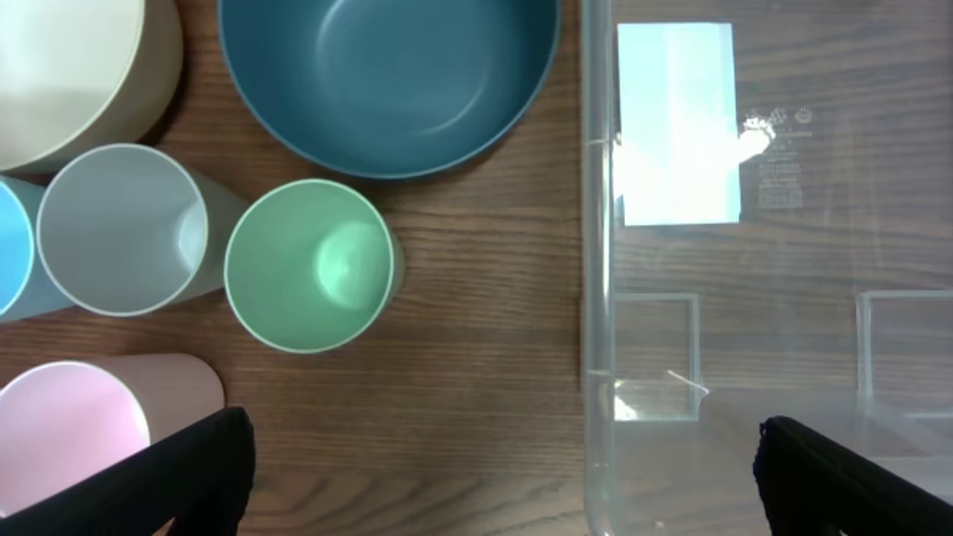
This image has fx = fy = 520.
> Turn the image a quarter turn counterclockwise. Which of the pink cup @ (86, 409) or the green cup @ (314, 264) would then be further left?
The green cup.
> If a vertical crop line were drawn between the pink cup @ (86, 409) and the green cup @ (314, 264), which side, left or right, should you keep to retain the pink cup @ (86, 409)?
Left.
> With the camera turned upside down around its lens axis, which side of the green cup @ (314, 264) would the light blue cup @ (34, 297) be on, right or left?
Right.
